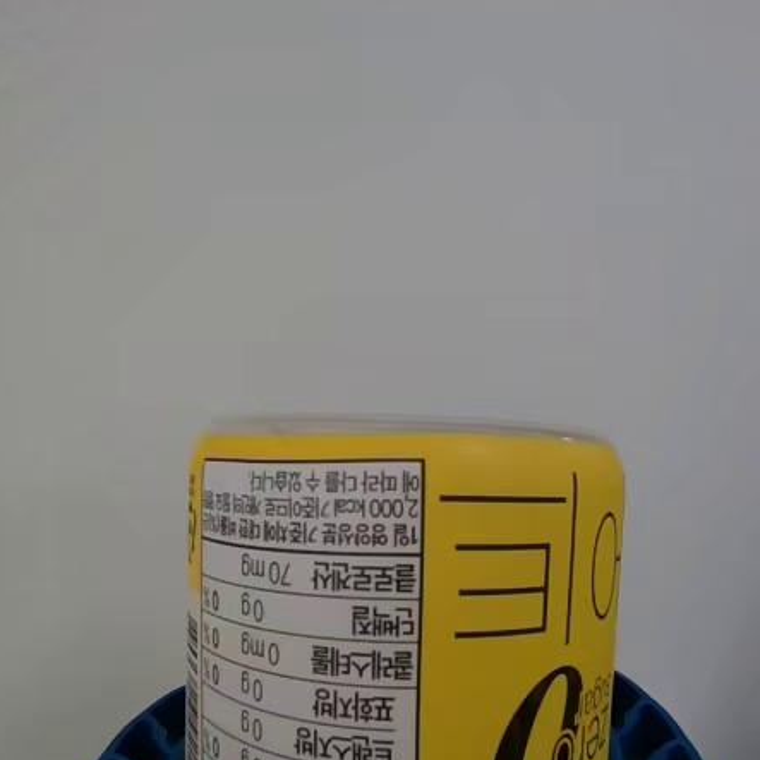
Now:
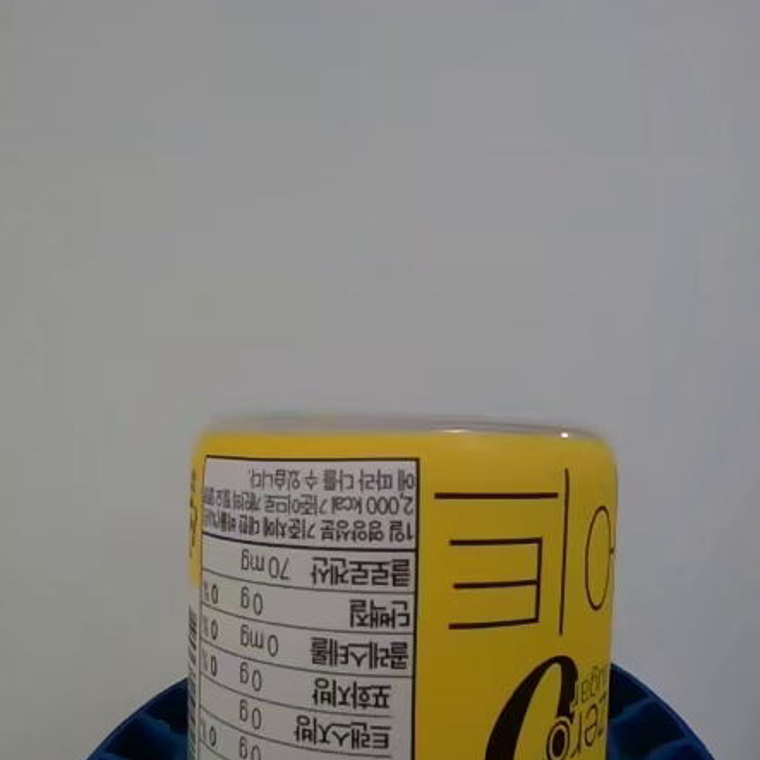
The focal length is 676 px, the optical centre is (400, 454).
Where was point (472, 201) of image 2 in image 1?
[505, 150]
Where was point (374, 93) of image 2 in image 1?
[409, 23]
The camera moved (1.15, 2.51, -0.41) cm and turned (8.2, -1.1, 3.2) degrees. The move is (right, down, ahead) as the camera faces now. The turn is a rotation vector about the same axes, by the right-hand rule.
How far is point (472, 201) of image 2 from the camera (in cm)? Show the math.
In image 1: (505, 150)
Lens distortion: small
Corrected for the turn = (505, 150) rotated by (-8.2, 1.1, -3.2) degrees = (499, 254)
Disparity in y = 254 - 201 = 53 px
Pixels from centre = 254 - 454 = -200 px
Depth = (focal length * move down - pixels from centre * move ahead) / disparity = (676 * 2.51 - (-200) * (-0.41)) / 53 = (1696.76 - 82) / 53 = 1614.76 / 53 = 30.5 cm
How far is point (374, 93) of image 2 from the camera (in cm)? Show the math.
In image 1: (409, 23)
Lens distortion: small
Corrected for the turn = (409, 23) rotated by (-8.2, 1.1, -3.2) degrees = (401, 148)
Disparity in y = 148 - 93 = 55 px
Pixels from centre = 148 - 454 = -306 px
Depth = (focal length * move down - pixels from centre * move ahead) / disparity = (676 * 2.51 - (-306) * (-0.41)) / 55 = (1696.76 - 125.46) / 55 = 1571.3 / 55 = 28.6 cm
